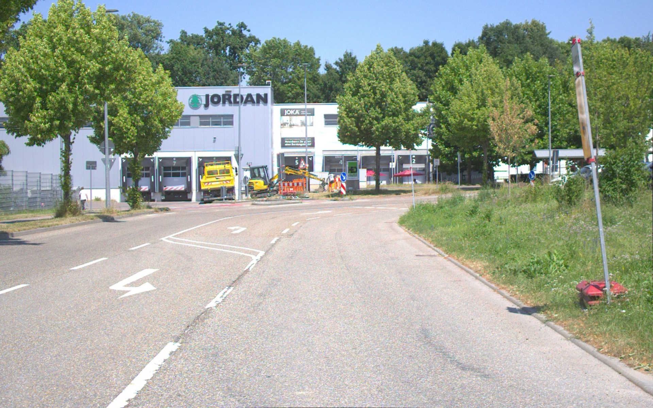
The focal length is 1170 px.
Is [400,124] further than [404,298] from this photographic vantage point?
Yes

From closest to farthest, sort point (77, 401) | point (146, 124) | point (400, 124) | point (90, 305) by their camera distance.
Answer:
1. point (77, 401)
2. point (90, 305)
3. point (146, 124)
4. point (400, 124)

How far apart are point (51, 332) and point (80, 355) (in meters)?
1.57

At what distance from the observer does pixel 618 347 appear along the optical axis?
405 inches

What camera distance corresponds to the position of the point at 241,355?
10078mm

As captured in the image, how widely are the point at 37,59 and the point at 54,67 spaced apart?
68 centimetres

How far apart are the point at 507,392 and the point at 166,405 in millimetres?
2478

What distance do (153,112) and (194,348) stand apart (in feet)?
144

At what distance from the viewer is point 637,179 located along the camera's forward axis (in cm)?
2820

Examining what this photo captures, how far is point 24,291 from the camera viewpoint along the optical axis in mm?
15886

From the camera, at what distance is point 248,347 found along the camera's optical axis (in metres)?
10.7

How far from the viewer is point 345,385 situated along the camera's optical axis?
28.6 ft

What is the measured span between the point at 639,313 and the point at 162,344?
4908 mm

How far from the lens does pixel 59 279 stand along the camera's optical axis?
17.9 m

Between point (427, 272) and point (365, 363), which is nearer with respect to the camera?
point (365, 363)

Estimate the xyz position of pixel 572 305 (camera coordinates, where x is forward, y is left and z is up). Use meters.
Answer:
(13.14, -2.80, -1.18)

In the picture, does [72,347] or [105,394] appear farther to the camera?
[72,347]

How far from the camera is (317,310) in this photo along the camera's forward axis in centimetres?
1372

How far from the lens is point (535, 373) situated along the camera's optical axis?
30.4ft

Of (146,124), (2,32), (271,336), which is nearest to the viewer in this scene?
(271,336)

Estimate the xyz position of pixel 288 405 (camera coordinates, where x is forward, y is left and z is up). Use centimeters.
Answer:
(788, 24, -138)

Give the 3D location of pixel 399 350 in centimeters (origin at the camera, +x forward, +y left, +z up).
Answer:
(1049, -68, -135)

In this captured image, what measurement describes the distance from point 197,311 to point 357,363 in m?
4.13
